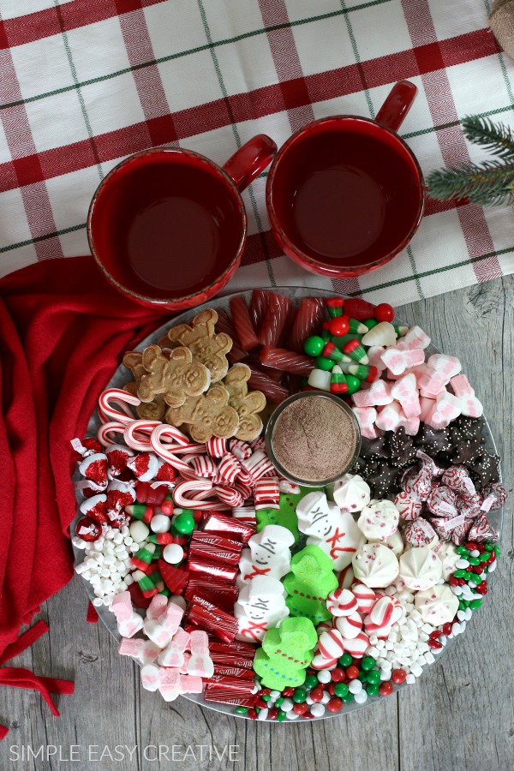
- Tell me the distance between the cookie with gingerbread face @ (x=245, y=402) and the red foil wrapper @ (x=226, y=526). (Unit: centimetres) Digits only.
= 9.5
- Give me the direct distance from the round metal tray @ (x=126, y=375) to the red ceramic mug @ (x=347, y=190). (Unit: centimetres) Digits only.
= 21.9
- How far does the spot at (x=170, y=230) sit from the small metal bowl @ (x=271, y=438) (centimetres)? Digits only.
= 17.3
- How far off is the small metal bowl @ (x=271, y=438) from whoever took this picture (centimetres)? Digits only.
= 75.6
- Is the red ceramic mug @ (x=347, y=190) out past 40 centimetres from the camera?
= Yes
